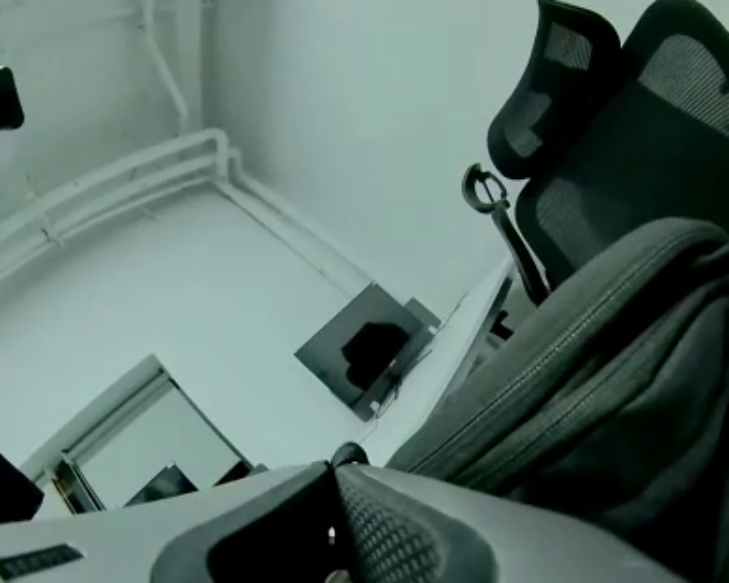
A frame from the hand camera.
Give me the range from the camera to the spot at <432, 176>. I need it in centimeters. 153.1 centimeters
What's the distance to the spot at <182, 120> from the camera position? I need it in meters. 1.696 meters
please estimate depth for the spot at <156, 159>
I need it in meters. 1.744 meters
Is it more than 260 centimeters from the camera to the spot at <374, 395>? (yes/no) no
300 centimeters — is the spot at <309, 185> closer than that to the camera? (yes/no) yes
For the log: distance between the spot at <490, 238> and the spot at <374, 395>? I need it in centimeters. 104.0 centimeters
